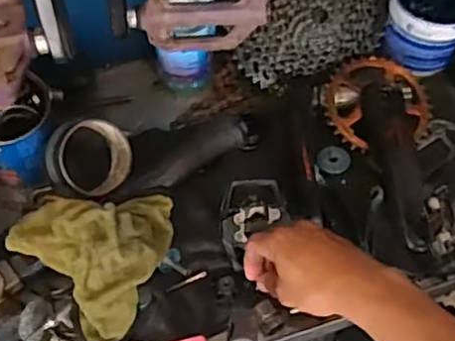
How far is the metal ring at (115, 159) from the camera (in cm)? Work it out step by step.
Endpoints: (44, 158), (133, 158)
Real size ≈ 9.6 cm
Size in pixels = 133 - 44 = 89 px
Focal length ≈ 640 px
Depth = focal length * real size / size in pixels = 640 * 9.6 / 89 = 69.0 cm
